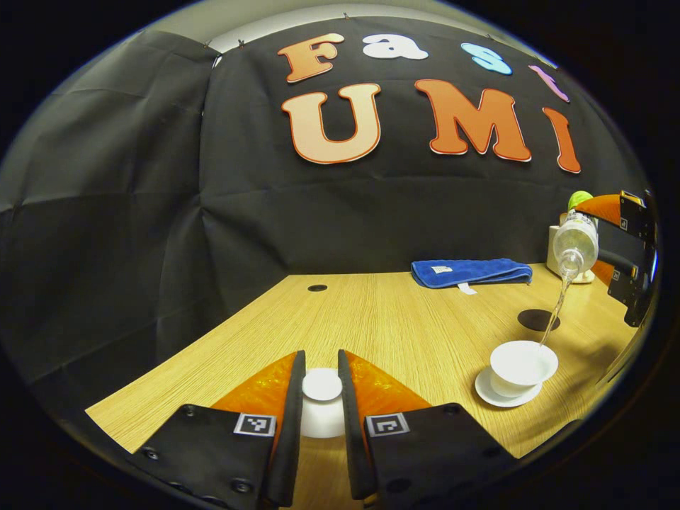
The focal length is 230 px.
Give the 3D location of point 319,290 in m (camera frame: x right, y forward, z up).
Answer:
(-0.058, 0.633, -0.113)

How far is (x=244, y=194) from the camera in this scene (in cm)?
66.1

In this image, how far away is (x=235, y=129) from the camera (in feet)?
1.919

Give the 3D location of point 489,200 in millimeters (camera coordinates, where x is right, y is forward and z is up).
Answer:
(466, 571, 189)

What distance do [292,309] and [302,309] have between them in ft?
0.071

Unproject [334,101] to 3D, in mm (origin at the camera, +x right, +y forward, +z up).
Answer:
(-2, 555, 543)

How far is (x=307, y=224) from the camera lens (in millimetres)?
703

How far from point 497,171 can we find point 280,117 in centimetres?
70.7

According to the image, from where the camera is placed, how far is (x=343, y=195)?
66.4 cm

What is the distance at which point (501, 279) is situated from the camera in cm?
53.0

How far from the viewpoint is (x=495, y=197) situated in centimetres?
56.0

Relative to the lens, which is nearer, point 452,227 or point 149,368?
point 149,368

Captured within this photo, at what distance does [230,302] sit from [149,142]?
0.684m

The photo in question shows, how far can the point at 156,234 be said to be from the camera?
1.484ft

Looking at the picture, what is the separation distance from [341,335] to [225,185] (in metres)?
0.624

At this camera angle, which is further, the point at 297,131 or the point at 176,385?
the point at 297,131

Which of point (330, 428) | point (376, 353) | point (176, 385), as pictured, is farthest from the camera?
point (376, 353)

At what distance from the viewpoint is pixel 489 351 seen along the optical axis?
268 mm

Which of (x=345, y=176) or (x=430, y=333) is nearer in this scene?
(x=430, y=333)

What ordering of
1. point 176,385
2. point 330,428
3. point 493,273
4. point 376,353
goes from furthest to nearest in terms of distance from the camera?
point 493,273 → point 376,353 → point 176,385 → point 330,428

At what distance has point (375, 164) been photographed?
617 millimetres

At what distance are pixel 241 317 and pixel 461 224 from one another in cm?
67.5

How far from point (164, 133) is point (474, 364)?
93.0 cm
